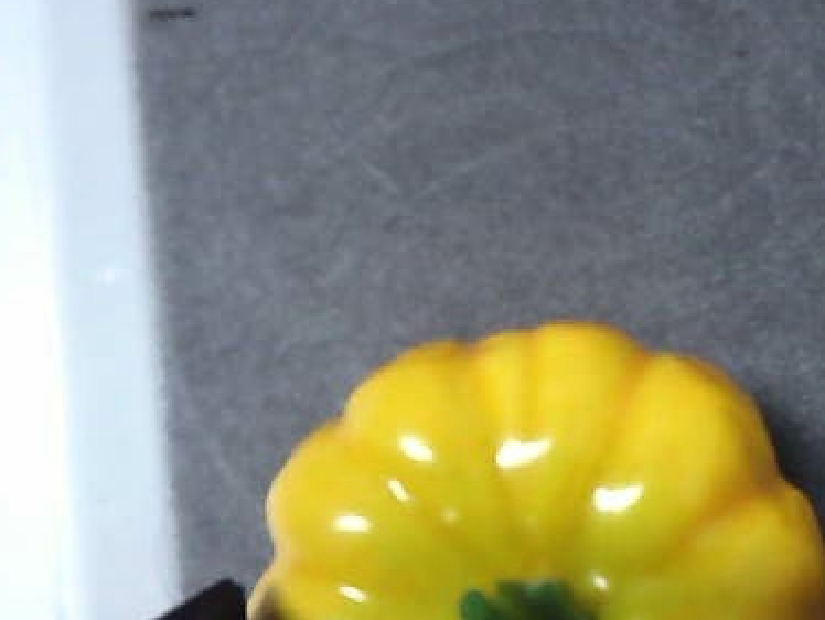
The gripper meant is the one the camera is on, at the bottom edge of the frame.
Distance between end-effector fingertips and the pumpkin @ (543,607)? [cm]
Answer: Approx. 0.4 centimeters.
